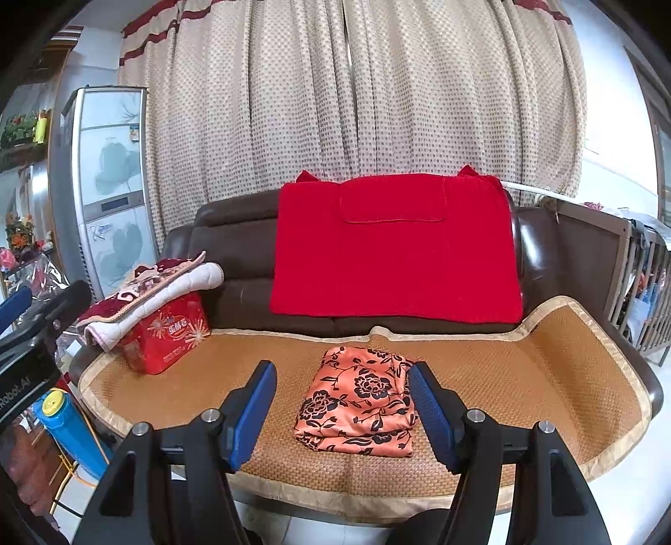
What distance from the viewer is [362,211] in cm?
87.4

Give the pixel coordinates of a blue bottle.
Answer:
(67,432)

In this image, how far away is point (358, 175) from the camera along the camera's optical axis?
3.409 feet

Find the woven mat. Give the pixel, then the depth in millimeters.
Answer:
(545, 377), 469 millimeters

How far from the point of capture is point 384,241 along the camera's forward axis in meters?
0.847

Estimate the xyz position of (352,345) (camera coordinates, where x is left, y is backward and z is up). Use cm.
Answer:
(-3.5, -75.5, -17.3)

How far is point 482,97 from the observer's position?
28.53 inches

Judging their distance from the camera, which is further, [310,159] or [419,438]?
[310,159]

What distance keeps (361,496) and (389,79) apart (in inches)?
53.39

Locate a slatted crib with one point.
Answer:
(646, 285)

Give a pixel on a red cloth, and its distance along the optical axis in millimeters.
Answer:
[394, 256], 836 millimeters

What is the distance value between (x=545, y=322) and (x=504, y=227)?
0.364 meters

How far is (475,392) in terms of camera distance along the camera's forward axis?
1.651 feet

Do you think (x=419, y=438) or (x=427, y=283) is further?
(x=427, y=283)

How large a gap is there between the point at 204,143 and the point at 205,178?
0.193 meters

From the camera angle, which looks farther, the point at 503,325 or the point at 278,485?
the point at 503,325

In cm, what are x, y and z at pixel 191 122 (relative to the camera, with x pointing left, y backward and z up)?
(78.7, -96.3, 87.0)

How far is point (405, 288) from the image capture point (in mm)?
821

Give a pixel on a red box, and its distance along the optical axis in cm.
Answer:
(168, 336), 66.4 cm

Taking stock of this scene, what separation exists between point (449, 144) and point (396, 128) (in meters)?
0.237

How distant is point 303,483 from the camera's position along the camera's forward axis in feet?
1.194

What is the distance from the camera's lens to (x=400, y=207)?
841 millimetres

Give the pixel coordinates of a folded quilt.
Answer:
(147, 294)
